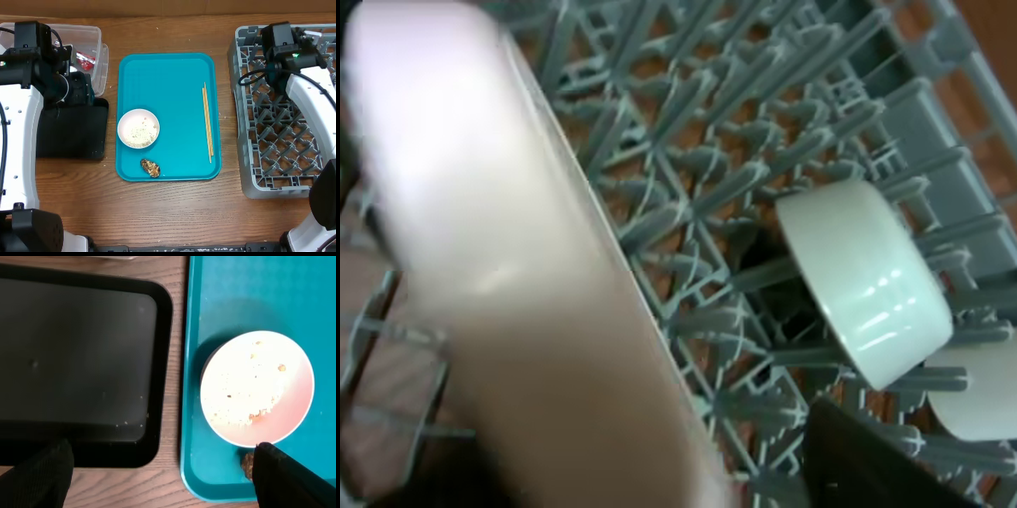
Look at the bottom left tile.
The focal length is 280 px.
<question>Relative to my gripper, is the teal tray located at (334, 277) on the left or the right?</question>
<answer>Right.</answer>
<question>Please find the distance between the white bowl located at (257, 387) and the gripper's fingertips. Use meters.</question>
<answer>0.240 meters.</answer>
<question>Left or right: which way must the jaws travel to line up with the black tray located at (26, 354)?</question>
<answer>Left.</answer>
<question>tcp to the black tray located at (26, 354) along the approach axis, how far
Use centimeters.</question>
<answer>18.5 centimeters.</answer>
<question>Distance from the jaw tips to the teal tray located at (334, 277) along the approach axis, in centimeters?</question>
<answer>25.9 centimeters.</answer>
